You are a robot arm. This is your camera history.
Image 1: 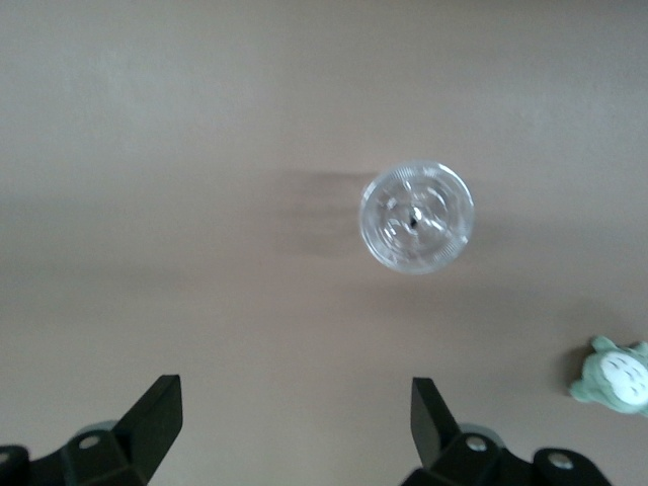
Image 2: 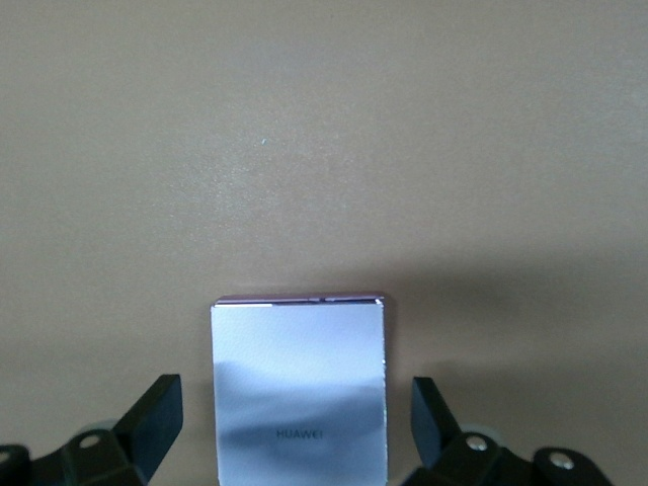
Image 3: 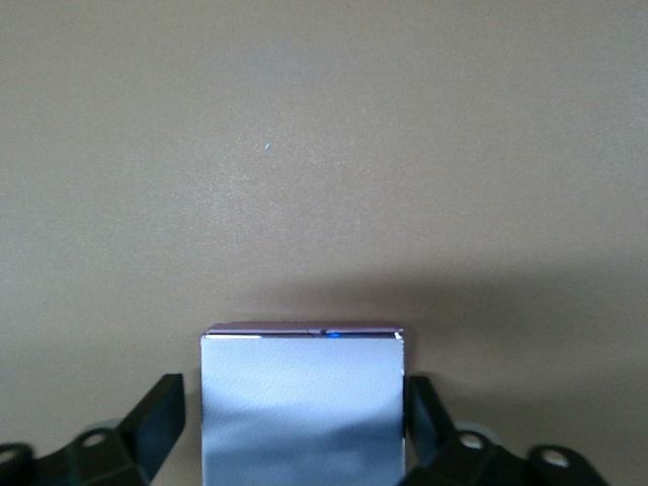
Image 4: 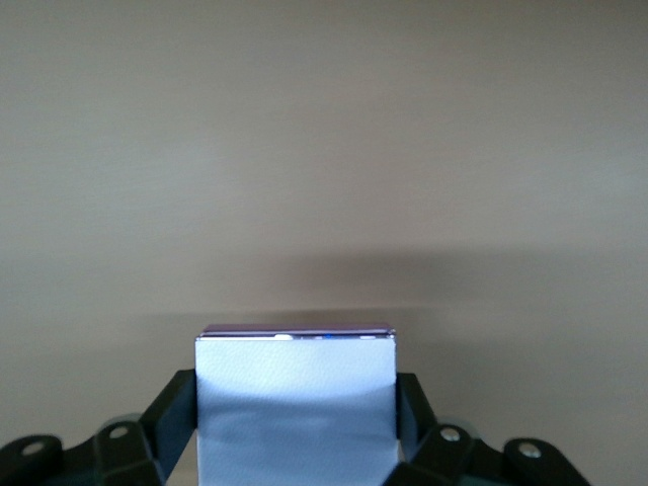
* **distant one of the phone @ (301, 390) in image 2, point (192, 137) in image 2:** Point (192, 137) in image 2.
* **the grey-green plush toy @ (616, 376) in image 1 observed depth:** 0.483 metres.
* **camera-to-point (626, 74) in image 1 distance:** 0.447 metres.
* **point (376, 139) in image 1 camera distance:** 0.461 metres.
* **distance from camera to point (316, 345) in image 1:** 0.529 metres.
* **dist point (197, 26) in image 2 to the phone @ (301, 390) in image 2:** 0.171 metres.
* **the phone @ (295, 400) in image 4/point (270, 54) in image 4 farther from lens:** Point (270, 54) in image 4.
